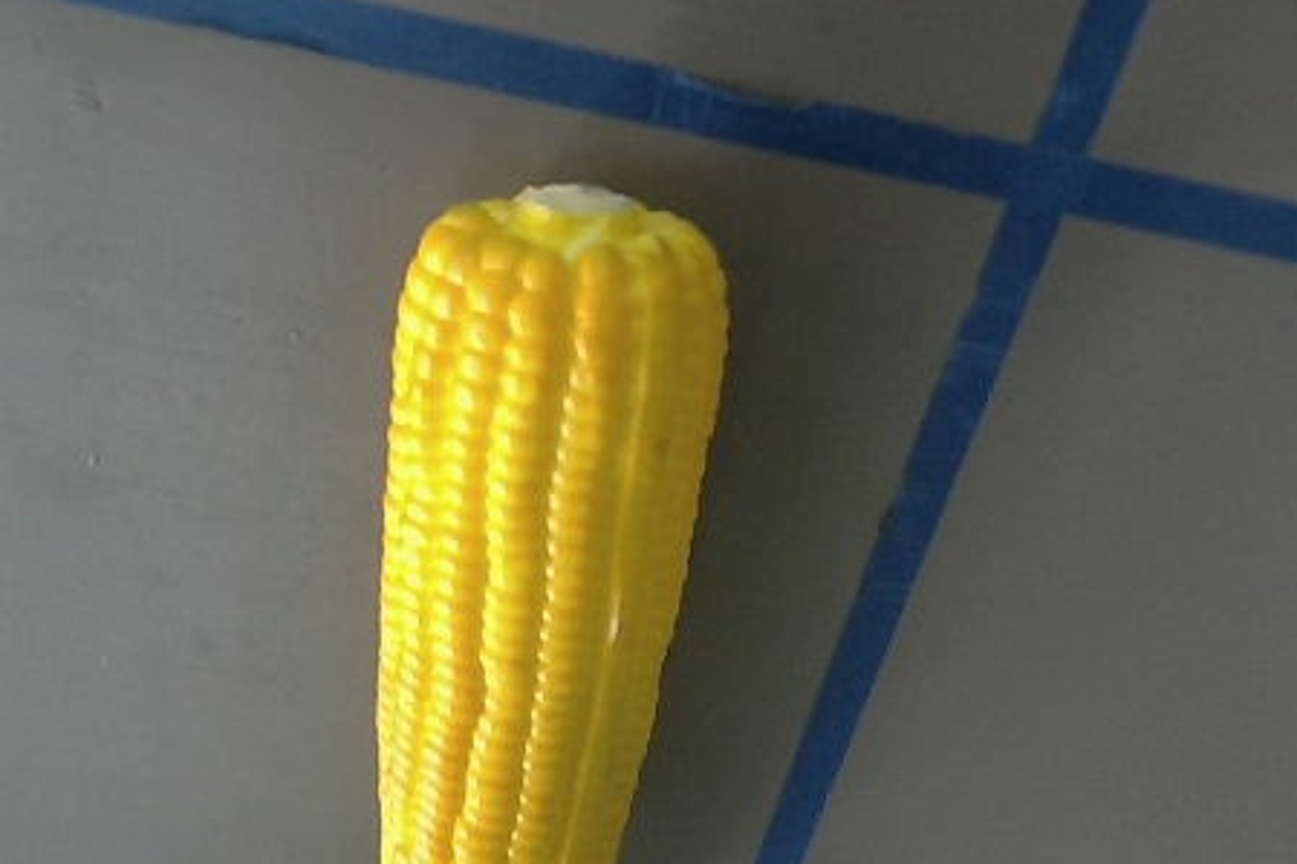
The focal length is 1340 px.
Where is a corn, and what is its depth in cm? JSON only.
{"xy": [561, 310], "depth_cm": 18.8}
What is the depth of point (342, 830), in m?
0.281
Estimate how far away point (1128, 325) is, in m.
0.230
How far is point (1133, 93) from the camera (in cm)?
21.4
